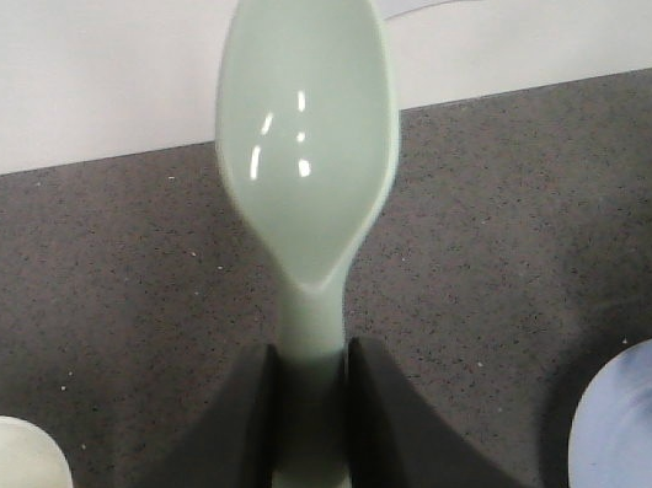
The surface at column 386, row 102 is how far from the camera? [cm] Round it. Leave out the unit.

11

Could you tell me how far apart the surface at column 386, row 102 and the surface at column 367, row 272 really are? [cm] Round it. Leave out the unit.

37

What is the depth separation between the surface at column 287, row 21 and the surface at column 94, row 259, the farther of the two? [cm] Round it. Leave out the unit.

36

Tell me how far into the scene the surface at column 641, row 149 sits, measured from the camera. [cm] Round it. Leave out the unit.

56

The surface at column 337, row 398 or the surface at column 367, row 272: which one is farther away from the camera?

surface at column 367, row 272

